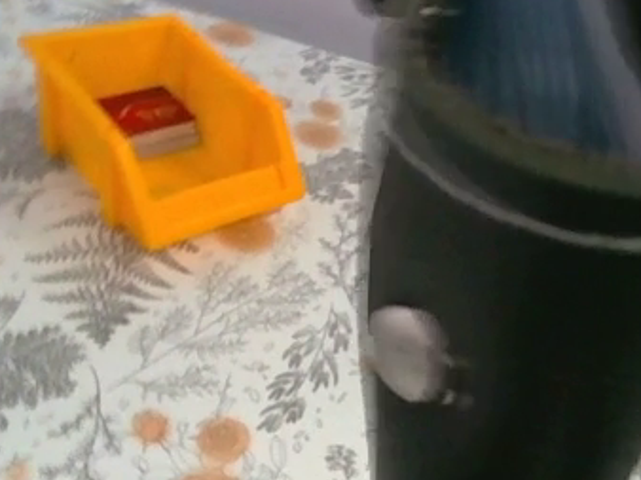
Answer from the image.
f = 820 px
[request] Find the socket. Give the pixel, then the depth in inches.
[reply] I don't see the socket anywhere in the frame.
[request] Point to an orange bin.
[reply] (205, 196)
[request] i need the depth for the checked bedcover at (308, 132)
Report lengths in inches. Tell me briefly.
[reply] This photo doesn't show any checked bedcover.
